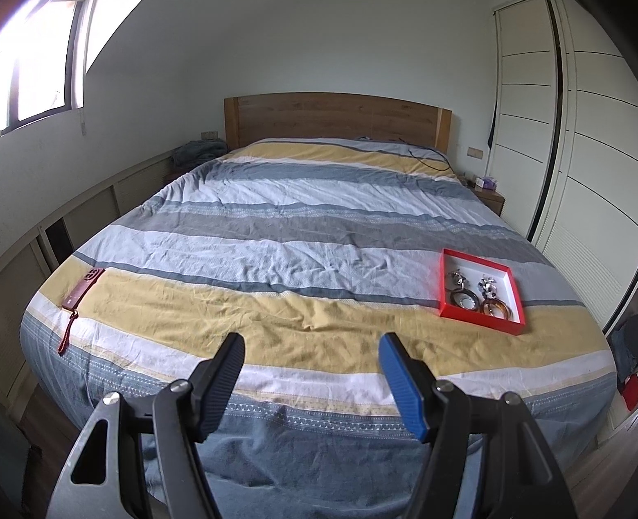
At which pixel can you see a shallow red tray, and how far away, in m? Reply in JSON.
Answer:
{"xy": [444, 281], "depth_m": 0.485}

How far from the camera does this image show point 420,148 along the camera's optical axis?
1.643 m

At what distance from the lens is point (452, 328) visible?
1.347ft

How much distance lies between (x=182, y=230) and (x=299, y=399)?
0.619m

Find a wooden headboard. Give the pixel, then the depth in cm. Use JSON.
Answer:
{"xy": [337, 117], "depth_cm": 174.4}

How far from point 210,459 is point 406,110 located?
219.6 centimetres

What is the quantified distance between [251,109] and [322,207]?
1491 millimetres

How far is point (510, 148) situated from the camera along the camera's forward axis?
1.465 meters

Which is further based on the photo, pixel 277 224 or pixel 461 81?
pixel 461 81

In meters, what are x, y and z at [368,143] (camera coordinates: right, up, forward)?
(0.360, 0.835, 1.645)

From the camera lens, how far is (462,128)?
5.619 feet

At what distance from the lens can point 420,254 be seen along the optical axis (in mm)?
619

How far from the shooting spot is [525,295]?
0.481 m

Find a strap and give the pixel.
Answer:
[67, 334]

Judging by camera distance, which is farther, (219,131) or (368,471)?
(219,131)

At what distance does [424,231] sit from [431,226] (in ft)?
0.187

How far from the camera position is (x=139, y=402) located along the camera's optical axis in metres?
0.062

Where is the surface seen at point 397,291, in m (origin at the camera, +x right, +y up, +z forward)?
(0.166, -0.066, 0.511)

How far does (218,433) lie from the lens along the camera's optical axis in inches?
9.49
